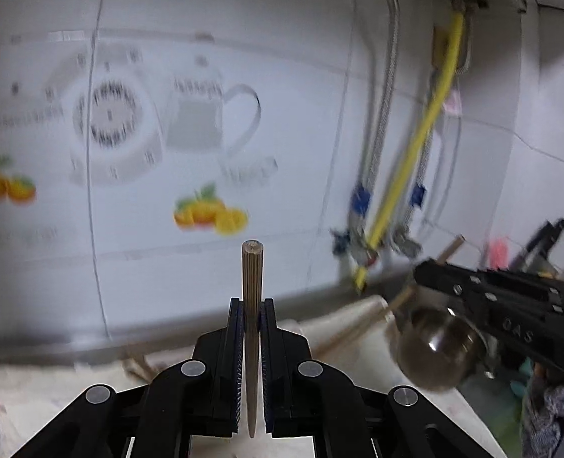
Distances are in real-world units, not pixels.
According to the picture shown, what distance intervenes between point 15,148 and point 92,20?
15.0cm

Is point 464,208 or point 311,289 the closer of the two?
point 311,289

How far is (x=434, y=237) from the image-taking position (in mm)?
654

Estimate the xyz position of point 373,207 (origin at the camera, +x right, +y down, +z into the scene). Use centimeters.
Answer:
(16.6, -3.8, 54.3)

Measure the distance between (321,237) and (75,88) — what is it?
408 millimetres

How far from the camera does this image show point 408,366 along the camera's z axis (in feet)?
1.62

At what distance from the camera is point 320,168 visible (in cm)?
44.2

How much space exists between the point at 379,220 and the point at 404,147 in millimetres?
145

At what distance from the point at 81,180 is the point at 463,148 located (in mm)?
670

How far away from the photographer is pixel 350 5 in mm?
355

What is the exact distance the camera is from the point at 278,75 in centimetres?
34.6

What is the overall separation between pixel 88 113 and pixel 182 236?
18.5 centimetres

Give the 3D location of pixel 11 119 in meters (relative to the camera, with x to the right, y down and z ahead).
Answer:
(-0.261, -0.110, 0.200)

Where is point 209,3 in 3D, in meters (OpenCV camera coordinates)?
(-0.073, -0.247, 0.264)

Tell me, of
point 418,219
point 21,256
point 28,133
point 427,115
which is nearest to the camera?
point 28,133

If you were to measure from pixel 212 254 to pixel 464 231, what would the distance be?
0.53 meters

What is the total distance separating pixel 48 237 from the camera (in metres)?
0.27

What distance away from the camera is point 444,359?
1.407 feet

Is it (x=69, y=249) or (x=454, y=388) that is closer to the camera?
(x=69, y=249)

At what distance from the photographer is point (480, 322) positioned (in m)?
0.14

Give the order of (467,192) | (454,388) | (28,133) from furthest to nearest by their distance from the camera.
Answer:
(467,192) > (454,388) > (28,133)

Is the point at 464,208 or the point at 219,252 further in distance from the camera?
the point at 464,208

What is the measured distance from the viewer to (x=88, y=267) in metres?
0.31
